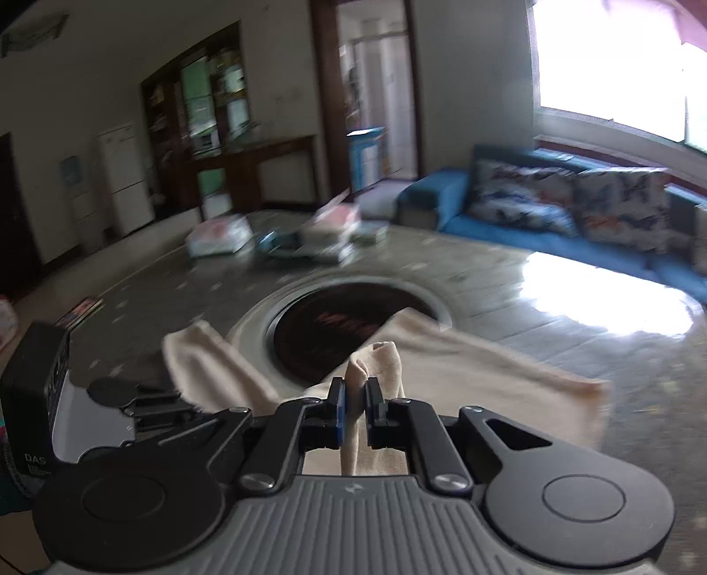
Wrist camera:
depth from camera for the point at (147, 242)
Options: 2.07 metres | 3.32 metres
3.32 metres
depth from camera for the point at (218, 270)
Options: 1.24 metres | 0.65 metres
0.65 metres
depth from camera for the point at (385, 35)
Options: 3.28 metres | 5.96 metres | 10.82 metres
3.28 metres
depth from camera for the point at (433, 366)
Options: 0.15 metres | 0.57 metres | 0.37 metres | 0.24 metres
0.37 metres
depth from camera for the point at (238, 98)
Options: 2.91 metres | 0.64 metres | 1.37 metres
2.91 metres
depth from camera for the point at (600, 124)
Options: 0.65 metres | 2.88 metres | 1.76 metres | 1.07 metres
1.76 metres
